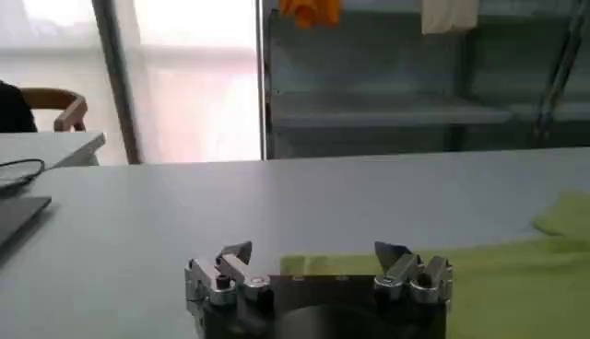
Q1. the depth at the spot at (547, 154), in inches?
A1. 21.5 in.

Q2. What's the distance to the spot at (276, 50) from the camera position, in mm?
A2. 1291 mm.

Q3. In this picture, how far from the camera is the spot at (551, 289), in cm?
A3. 24.8 cm.

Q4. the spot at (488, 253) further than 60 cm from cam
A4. Nope.

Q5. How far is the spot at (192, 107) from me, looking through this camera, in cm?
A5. 156.0 cm.

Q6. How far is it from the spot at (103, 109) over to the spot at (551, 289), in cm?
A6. 181.5 cm.

